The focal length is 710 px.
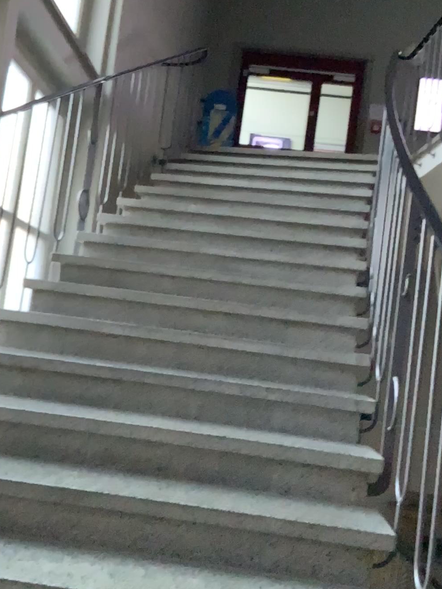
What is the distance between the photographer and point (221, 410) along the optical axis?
258 cm

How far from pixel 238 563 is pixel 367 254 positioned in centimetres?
214

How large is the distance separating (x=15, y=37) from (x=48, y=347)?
1.81 metres

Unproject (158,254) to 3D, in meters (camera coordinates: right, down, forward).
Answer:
(-0.34, -0.22, 3.87)

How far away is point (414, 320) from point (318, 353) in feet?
3.07

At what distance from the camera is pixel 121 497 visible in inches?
79.8

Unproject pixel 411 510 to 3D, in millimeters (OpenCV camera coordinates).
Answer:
(517, 587, 1938)

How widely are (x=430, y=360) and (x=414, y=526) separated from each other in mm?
436

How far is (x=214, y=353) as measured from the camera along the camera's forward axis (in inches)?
116

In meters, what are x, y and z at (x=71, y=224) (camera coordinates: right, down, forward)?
(-0.83, -0.39, 3.97)

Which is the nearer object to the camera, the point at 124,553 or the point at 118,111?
the point at 124,553

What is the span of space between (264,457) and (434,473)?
2.26 ft

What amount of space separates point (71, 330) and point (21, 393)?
48cm

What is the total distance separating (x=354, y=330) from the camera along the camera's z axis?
3.21 metres

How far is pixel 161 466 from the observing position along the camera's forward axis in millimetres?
2309

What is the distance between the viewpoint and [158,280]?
355 centimetres

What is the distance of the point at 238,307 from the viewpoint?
3.35m

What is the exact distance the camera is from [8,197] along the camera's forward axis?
128 inches

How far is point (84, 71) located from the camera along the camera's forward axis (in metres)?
4.46
